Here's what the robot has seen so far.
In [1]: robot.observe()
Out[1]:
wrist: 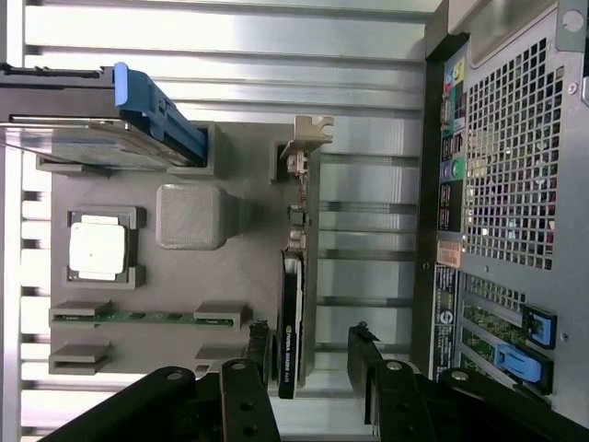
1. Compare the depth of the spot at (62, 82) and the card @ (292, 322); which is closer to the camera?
Closer: the spot at (62, 82)
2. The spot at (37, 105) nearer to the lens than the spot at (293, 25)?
yep
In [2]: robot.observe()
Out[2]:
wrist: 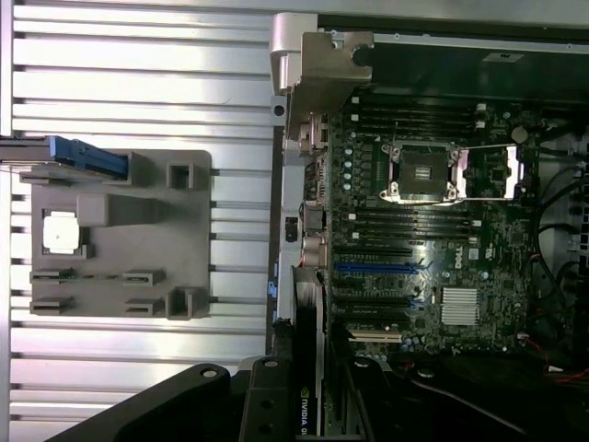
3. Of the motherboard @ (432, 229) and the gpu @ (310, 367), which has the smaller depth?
The gpu is in front.
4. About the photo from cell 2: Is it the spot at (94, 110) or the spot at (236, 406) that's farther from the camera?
Probably the spot at (94, 110).
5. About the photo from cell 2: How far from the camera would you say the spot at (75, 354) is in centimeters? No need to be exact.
Roughly 45cm.
